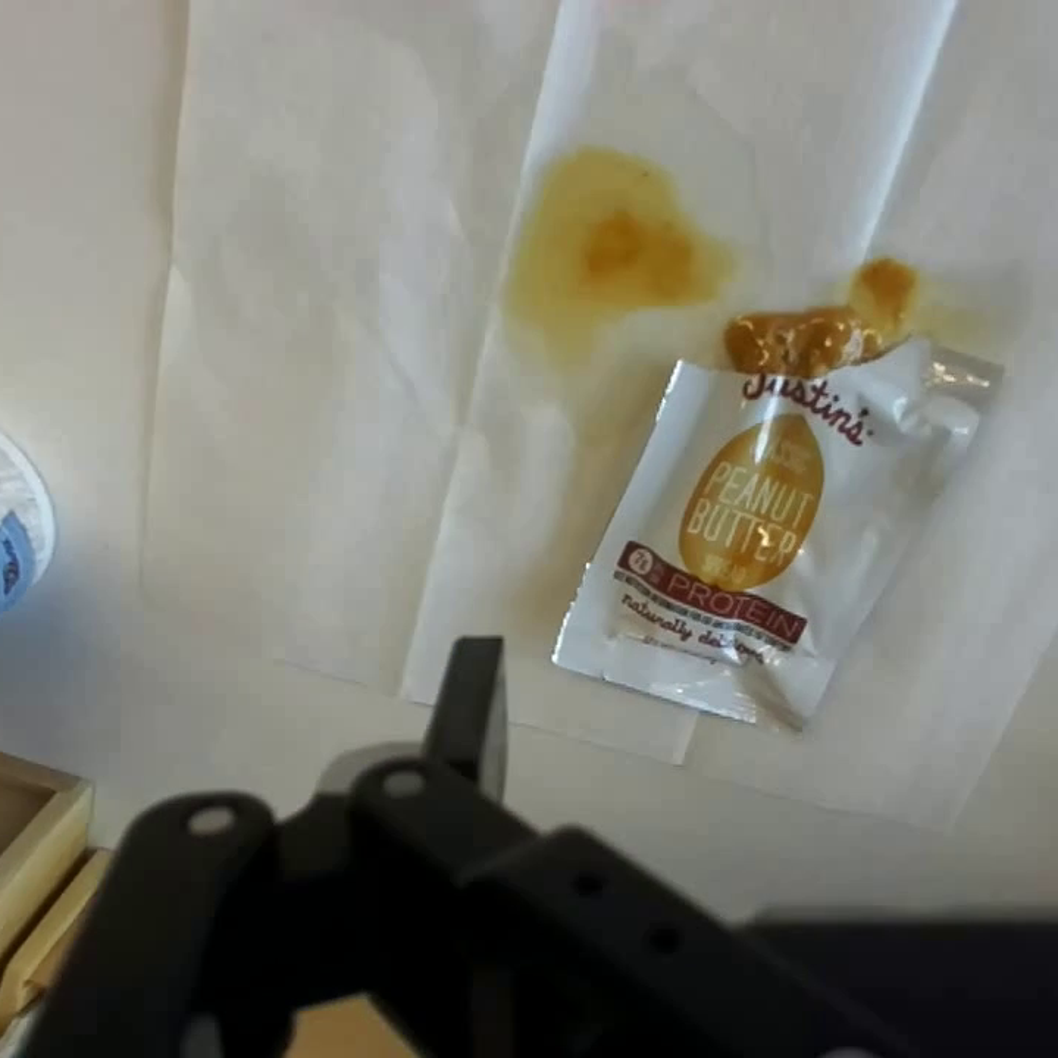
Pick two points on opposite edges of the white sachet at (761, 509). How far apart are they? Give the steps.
Physical size ≈ 7.3 cm
Edge pixels: (641, 456), (898, 569)
Size in the image = sqrt((898 - 641)^2 + (569 - 456)^2) = 281 px
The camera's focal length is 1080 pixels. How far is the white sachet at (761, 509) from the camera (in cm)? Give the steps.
Depth = focal length * physical size / size in the image = 1080 * 7.3 / 281 = 28.1 cm
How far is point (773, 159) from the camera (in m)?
0.248
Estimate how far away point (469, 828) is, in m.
0.107
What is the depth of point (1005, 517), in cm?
27.6
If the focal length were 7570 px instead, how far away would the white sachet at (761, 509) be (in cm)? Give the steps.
Depth = focal length * physical size / size in the image = 7570 * 7.3 / 281 = 196.7 cm
